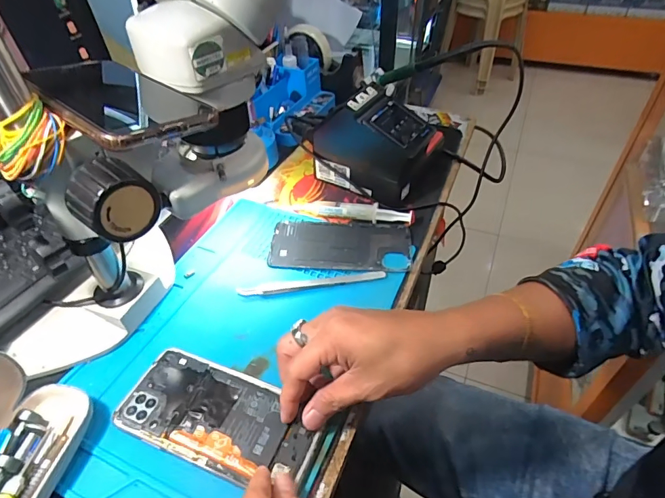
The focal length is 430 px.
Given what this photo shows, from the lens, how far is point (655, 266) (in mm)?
358

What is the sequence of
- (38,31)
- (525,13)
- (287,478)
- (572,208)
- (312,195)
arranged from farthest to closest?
(525,13), (572,208), (312,195), (38,31), (287,478)

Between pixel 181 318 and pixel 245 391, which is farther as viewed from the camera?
pixel 181 318

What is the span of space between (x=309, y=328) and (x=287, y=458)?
0.303 ft

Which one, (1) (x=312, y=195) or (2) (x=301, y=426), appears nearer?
(2) (x=301, y=426)

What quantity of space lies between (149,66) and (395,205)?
30.4cm

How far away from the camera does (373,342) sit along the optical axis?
297 mm

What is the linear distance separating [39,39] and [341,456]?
0.45m

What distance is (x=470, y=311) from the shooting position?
0.33 meters

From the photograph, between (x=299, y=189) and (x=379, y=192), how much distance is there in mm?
107

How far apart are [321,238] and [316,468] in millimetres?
244

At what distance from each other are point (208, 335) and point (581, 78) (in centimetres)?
263.5

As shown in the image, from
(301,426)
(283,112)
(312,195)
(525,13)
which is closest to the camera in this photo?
(301,426)

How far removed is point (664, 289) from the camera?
34.5cm

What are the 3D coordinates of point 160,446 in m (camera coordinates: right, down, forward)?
(-0.128, 0.147, 0.323)

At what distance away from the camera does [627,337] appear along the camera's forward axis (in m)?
0.36

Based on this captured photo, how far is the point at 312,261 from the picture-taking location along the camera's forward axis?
18.18 inches

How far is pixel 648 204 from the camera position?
684mm

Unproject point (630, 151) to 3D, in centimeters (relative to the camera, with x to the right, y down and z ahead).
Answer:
(55.3, -18.1, 79.3)

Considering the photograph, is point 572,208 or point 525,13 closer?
point 572,208

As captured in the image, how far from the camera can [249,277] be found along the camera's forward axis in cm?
44.6

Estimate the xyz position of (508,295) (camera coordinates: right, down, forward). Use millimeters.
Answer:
(152, 40, 370)

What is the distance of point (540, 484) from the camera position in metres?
0.43
